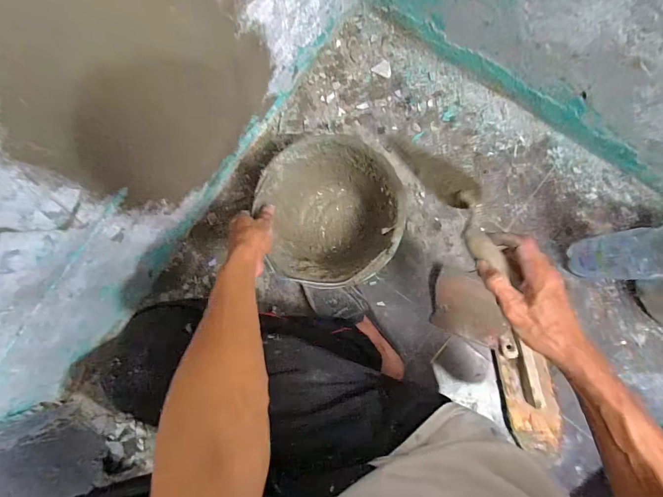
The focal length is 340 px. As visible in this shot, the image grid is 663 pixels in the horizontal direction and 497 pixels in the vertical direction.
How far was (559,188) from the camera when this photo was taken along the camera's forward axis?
0.75m

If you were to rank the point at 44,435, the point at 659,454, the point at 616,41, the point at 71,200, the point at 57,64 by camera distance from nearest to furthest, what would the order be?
the point at 659,454 < the point at 57,64 < the point at 71,200 < the point at 616,41 < the point at 44,435

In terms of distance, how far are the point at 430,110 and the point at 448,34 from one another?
5.97 inches

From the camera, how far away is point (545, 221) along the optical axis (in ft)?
2.45

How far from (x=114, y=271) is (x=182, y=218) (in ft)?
0.56

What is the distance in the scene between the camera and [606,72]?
1.894 ft

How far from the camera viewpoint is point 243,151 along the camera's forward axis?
2.574ft

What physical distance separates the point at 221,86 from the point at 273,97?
194 millimetres

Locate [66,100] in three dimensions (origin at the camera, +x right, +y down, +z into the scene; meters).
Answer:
(-0.313, -0.174, 0.399)

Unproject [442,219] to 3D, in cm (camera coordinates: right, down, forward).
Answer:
(25.0, -6.5, 76.4)

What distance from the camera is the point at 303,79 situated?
81.1 centimetres

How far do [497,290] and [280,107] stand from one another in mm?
638

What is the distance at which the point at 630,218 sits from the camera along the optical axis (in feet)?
2.40

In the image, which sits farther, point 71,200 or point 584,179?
point 584,179

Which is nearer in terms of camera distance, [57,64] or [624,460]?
[624,460]

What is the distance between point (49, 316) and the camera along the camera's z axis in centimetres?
58.4

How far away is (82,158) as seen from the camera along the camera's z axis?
0.45 meters

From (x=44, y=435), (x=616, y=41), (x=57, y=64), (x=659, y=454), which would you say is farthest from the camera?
(x=44, y=435)

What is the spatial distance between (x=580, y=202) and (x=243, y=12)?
76.1cm

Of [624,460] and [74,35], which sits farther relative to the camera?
[74,35]

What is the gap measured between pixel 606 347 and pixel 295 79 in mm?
892

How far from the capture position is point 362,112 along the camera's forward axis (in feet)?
2.64

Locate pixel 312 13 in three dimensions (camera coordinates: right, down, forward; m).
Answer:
(-0.039, -0.479, 0.690)
